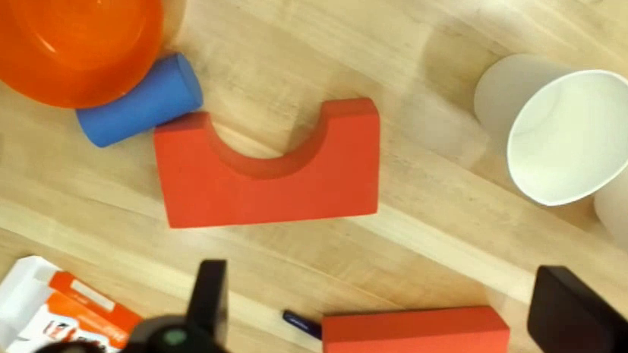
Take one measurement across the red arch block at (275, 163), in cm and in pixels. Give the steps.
Real size: about 15.0 cm
Edges: (158, 174), (379, 155)
Size in pixels = sqrt((379 - 158)^2 + (174 - 155)^2) = 222 px
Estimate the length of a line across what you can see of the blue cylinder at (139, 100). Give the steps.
Real size: about 8.0 cm
Edges: (80, 125), (196, 77)
Size in pixels = sqrt((196 - 80)^2 + (125 - 77)^2) = 126 px
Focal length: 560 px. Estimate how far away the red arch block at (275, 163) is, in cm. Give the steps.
Depth = focal length * real size / size in pixels = 560 * 15.0 / 222 = 37.8 cm
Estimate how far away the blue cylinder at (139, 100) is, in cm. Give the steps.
Depth = focal length * real size / size in pixels = 560 * 8.0 / 126 = 35.6 cm
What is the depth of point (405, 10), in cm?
36.2
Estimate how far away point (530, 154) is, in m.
0.378
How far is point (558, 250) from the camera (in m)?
0.454
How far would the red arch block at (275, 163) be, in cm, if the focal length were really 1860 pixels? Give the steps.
Depth = focal length * real size / size in pixels = 1860 * 15.0 / 222 = 125.7 cm
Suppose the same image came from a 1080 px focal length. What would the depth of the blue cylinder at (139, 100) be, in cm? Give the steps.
Depth = focal length * real size / size in pixels = 1080 * 8.0 / 126 = 68.6 cm
